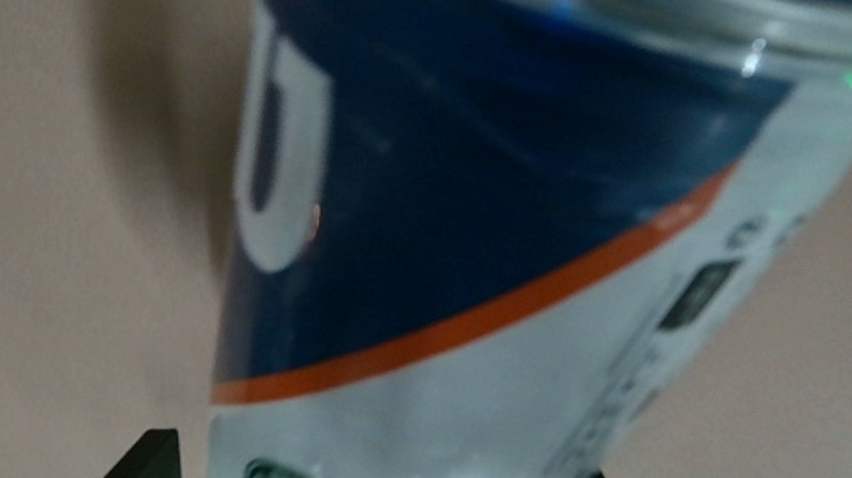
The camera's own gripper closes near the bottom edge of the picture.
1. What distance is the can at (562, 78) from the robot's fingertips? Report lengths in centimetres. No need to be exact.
11cm
